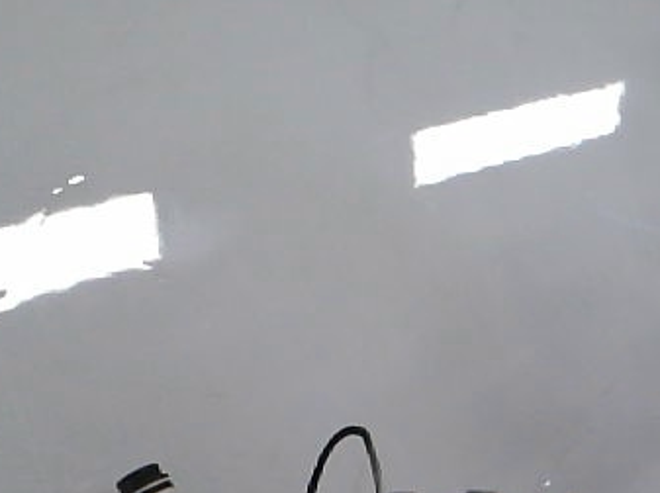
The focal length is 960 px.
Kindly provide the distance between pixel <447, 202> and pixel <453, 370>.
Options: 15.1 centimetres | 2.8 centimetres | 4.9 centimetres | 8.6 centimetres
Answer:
8.6 centimetres
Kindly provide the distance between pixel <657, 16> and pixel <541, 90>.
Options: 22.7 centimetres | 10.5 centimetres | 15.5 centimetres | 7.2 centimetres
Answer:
15.5 centimetres
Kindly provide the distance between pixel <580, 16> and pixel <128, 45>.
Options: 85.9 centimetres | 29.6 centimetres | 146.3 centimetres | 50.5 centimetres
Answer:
29.6 centimetres
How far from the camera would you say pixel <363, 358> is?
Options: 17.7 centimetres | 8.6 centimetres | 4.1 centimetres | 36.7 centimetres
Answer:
36.7 centimetres
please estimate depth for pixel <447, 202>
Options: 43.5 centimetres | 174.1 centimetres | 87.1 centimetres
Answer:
43.5 centimetres
